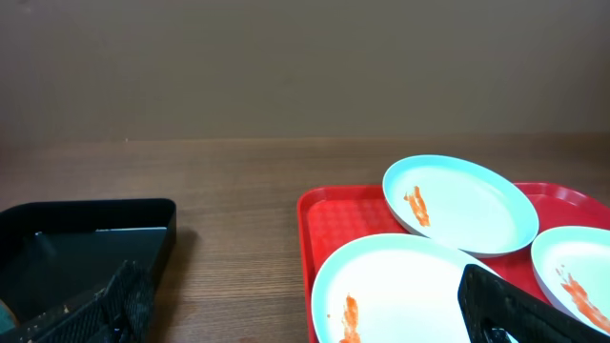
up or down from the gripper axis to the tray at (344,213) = down
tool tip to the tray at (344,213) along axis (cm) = 26.3
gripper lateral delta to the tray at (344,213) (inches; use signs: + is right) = 2.0
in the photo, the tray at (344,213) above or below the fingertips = above
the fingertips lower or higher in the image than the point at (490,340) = higher
